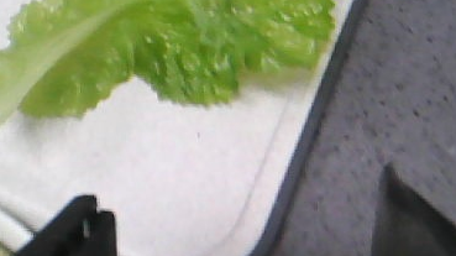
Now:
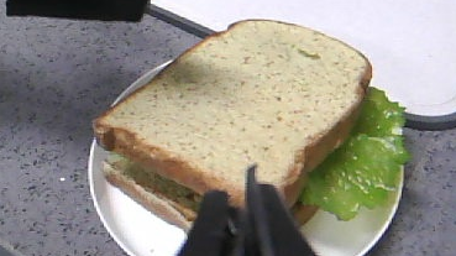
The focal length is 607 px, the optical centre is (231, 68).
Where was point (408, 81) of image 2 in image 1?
[155, 201]
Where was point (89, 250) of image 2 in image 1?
out of view
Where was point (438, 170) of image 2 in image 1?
out of view
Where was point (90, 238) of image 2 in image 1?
out of view
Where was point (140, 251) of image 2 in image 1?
out of view
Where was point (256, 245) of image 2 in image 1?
on the gripper
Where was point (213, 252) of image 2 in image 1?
on the gripper
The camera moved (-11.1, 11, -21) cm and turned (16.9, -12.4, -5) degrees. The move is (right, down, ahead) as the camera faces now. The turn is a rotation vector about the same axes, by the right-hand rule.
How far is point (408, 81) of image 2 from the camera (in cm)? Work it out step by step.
Match in image 1: (155, 201)
Lens distortion: small
Corrected for the turn = (155, 201) rotated by (-16.9, 12.4, 5) degrees = (266, 405)
Disparity in y = 405 - 81 = 324 px
Pixels from centre = 405 - 68 = 337 px
Depth = (focal length · move down - pixels from centre · move ahead) / disparity = (607 · 11 - 337 · (-21)) / 324 = (6677 - (-7077)) / 324 = 13754 / 324 = 42.5 cm
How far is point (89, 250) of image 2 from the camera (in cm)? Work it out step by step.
Match in image 1: out of view, so can't triangulate
Depth ≈ 33.7 cm
